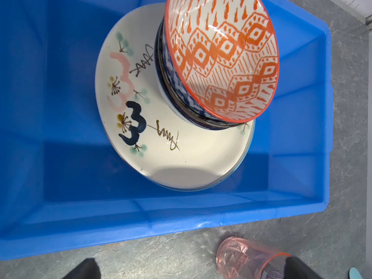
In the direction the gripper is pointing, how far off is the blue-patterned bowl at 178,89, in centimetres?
9.5 centimetres
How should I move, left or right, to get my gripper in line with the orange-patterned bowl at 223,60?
Right
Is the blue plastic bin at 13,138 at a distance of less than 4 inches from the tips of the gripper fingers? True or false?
False
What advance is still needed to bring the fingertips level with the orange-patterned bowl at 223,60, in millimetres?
166 millimetres
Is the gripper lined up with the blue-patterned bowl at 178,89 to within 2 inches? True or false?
False
